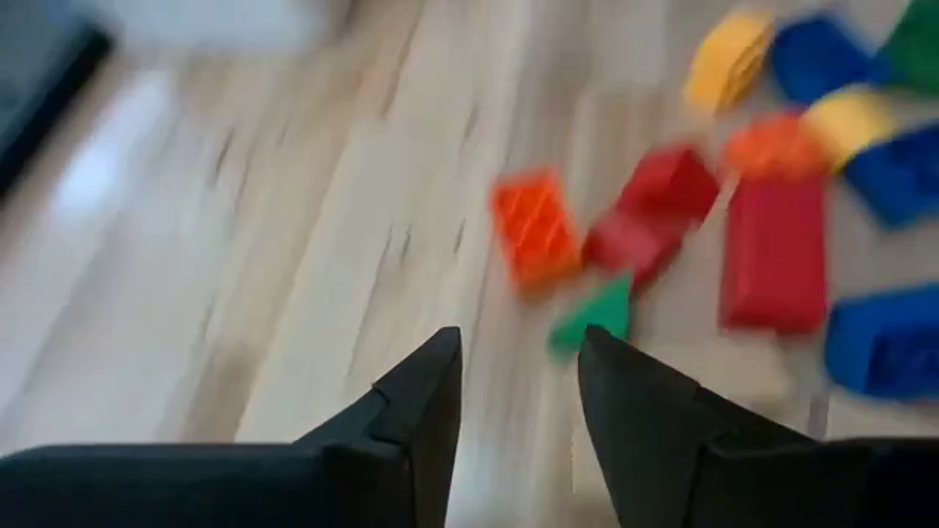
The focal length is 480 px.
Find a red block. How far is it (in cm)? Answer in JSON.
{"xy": [773, 288], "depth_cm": 17.0}
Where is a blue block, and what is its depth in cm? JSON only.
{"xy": [882, 343], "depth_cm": 15.7}
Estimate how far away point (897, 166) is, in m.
0.192
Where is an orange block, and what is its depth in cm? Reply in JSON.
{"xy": [533, 219], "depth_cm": 20.9}
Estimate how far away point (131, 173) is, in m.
0.296
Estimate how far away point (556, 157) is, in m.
0.247
